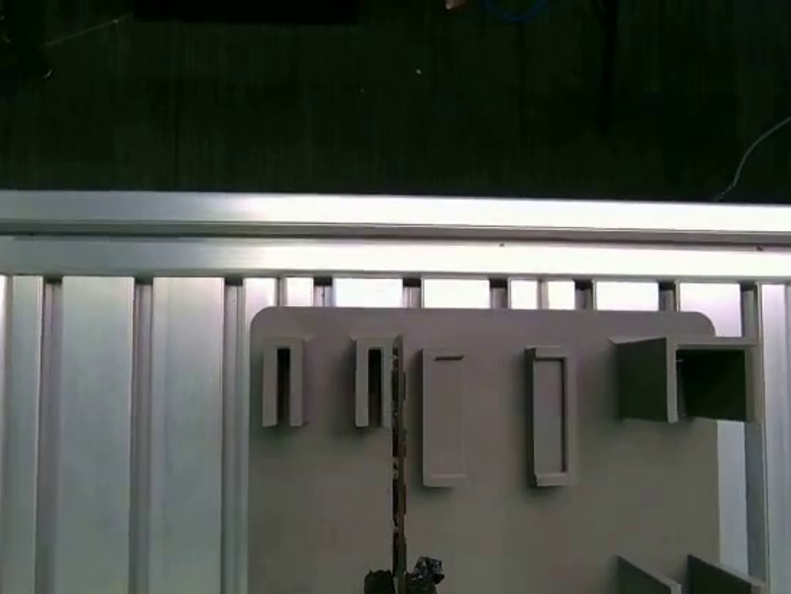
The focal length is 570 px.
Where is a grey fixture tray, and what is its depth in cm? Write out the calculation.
Pixel: (542, 480)
Edges: (248, 487), (716, 495)
Size in the image = sqrt((716 - 248)^2 + (495 - 487)^2) = 468 px
True size ≈ 20.6 cm
Depth = focal length * true size / size in the image = 570 * 20.6 / 468 = 25.1 cm
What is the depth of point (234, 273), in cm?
25.3
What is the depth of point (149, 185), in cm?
105.7
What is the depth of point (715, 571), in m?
0.23
